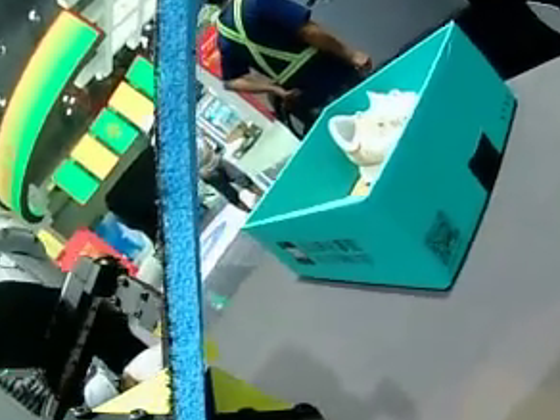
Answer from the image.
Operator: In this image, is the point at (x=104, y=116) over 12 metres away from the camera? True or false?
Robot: false
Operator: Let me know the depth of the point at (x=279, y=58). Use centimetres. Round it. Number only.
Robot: 173
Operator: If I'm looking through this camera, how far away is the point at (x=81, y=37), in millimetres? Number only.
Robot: 6076
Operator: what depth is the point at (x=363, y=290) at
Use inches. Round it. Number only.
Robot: 21
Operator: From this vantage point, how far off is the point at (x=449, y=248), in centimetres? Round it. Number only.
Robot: 39
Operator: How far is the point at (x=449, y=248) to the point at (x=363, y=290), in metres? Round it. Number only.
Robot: 0.16
